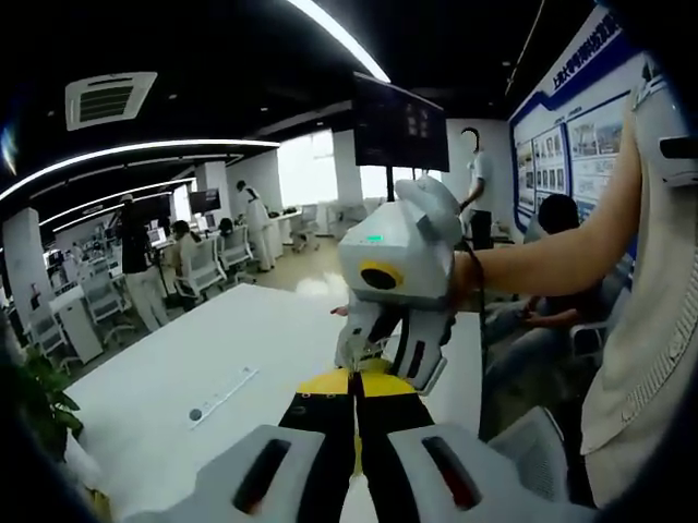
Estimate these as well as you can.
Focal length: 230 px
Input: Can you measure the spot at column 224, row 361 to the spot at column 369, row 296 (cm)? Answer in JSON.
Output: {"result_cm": 65.1}
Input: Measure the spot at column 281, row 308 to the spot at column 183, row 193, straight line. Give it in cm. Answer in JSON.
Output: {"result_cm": 691.4}
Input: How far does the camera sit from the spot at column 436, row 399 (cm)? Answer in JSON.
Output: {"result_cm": 42.7}
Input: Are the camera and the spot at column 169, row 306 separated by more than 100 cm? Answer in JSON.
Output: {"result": true}
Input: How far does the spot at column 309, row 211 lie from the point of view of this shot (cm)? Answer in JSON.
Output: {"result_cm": 491.9}
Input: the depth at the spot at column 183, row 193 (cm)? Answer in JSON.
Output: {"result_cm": 534.4}
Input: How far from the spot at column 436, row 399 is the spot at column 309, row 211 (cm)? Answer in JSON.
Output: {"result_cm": 484.4}
